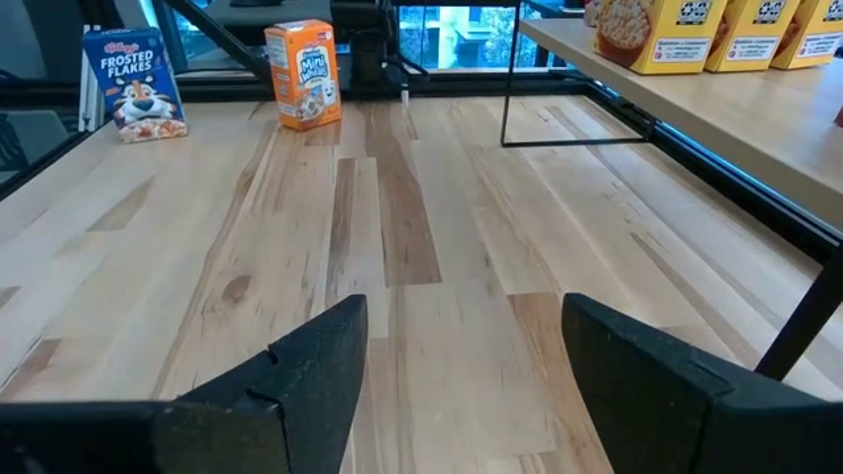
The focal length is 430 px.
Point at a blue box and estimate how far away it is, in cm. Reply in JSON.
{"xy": [127, 52], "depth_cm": 47.8}
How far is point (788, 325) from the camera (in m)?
0.17
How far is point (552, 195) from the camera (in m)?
0.44
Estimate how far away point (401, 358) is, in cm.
26.8
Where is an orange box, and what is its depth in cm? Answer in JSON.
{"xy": [299, 40], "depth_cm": 51.3}
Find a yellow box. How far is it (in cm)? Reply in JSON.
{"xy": [653, 34], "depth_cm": 25.9}
